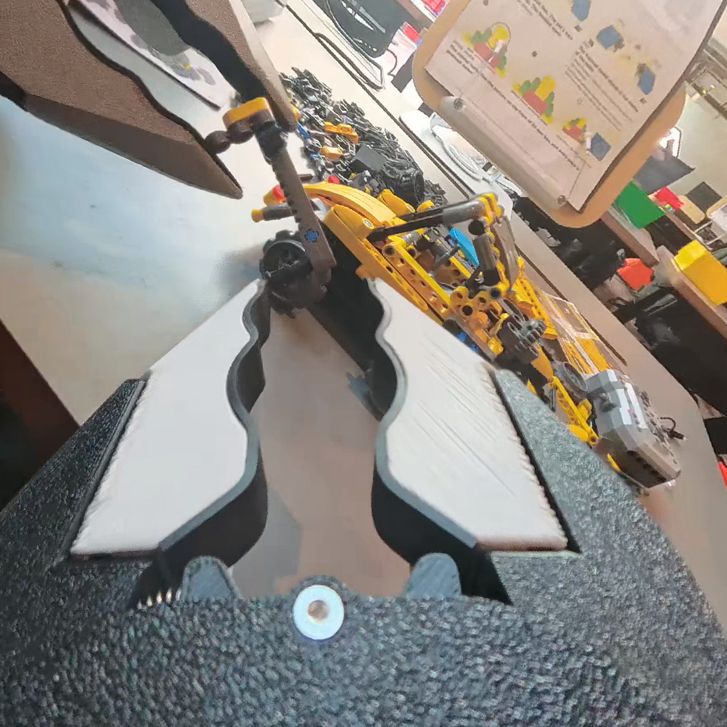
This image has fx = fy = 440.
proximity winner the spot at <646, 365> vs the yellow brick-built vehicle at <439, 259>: the yellow brick-built vehicle at <439, 259>
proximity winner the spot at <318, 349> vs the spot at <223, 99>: the spot at <318, 349>
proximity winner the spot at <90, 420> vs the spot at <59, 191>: the spot at <90, 420>
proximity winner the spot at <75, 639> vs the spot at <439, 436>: the spot at <75, 639>
